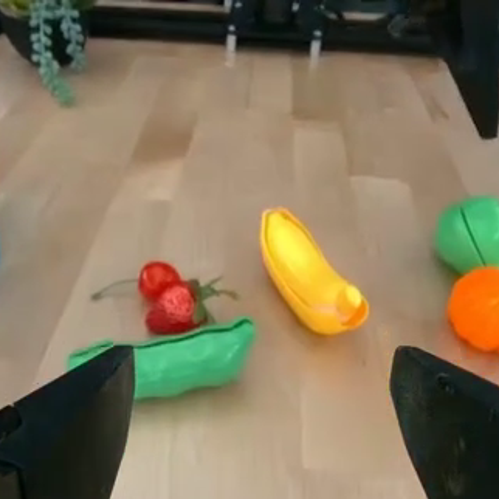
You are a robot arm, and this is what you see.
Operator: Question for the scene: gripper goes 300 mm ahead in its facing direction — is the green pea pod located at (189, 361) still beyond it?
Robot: no
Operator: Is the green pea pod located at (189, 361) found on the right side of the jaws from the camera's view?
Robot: no
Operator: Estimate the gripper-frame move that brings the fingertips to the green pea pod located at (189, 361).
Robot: 23 mm to the left / 61 mm down / 116 mm forward
